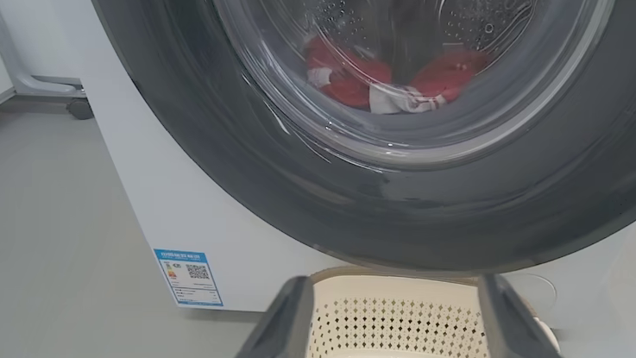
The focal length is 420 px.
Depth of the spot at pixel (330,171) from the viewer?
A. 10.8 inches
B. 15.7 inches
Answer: B
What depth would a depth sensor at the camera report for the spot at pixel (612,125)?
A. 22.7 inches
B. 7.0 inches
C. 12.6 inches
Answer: C
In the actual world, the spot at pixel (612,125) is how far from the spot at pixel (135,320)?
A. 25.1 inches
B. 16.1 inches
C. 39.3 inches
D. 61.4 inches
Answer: A
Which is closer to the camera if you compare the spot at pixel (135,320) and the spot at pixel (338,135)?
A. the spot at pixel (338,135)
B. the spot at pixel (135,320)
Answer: A
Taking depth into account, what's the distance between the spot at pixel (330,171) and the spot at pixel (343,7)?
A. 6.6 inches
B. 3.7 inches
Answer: A
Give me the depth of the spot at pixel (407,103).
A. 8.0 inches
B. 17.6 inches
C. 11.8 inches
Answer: B
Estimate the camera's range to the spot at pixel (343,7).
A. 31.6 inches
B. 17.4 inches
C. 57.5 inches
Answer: B
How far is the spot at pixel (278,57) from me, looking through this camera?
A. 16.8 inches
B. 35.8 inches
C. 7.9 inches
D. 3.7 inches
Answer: A
